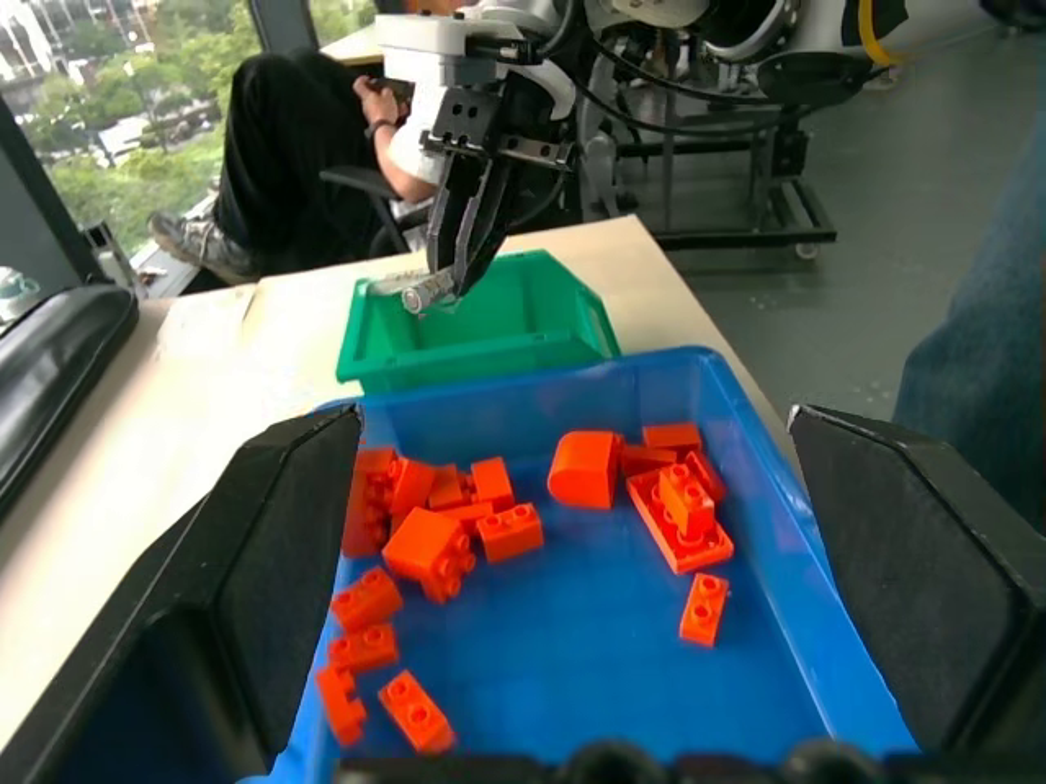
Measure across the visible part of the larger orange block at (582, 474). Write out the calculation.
Physical size ≈ 3.9 cm
Edge pixels: (578, 507), (589, 432)
Size in the image = √((589 - 578)² + (507 - 432)²) = 76 px
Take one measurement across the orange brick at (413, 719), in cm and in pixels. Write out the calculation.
Physical size ≈ 1.5 cm
Edge pixels: (401, 728), (434, 704)
Size in the image = √((434 - 401)² + (728 - 704)²) = 41 px
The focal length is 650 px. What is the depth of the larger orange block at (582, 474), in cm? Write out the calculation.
Depth = focal length × physical size / size in the image = 650 × 3.9 / 76 = 33.4 cm
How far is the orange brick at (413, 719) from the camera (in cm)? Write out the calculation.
Depth = focal length × physical size / size in the image = 650 × 1.5 / 41 = 23.8 cm
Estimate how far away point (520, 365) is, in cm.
36.0
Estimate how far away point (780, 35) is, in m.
0.358
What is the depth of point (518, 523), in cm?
32.0
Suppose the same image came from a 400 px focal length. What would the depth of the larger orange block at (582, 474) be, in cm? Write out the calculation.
Depth = focal length × physical size / size in the image = 400 × 3.9 / 76 = 20.5 cm
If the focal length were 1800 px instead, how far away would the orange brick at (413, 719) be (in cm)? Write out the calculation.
Depth = focal length × physical size / size in the image = 1800 × 1.5 / 41 = 65.9 cm
